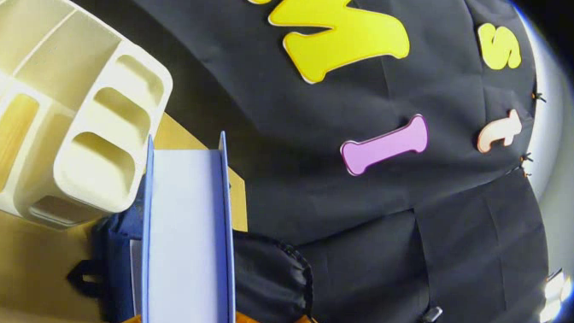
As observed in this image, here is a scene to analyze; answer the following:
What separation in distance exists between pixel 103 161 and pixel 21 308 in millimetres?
235

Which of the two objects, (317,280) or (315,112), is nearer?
(315,112)

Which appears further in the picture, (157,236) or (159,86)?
(159,86)

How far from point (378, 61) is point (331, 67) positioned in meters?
0.117

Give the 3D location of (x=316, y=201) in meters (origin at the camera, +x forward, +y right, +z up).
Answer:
(0.910, 0.103, -0.146)

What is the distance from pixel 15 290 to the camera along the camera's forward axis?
15.5cm

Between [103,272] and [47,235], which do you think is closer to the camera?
[47,235]

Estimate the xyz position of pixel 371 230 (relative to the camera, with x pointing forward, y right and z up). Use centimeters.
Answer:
(96.9, 33.3, -27.0)

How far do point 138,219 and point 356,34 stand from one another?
562 millimetres

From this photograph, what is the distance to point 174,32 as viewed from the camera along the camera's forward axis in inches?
16.56

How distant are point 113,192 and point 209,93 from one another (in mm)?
387

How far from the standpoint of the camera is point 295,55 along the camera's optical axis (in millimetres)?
518

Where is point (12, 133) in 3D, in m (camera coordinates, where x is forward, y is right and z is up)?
(0.220, -0.348, 0.064)

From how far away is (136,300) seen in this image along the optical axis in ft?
0.951

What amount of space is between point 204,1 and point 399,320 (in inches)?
54.93

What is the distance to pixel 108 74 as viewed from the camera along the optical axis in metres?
0.245

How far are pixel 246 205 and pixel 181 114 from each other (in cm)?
41.3

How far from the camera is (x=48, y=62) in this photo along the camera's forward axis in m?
0.239

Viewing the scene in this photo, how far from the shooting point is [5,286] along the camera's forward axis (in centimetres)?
14.4

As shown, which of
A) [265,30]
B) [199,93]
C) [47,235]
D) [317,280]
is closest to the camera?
[47,235]

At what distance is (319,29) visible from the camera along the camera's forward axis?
0.473 m

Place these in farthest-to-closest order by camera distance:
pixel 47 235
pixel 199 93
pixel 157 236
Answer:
1. pixel 199 93
2. pixel 47 235
3. pixel 157 236

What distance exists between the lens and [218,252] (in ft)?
0.351
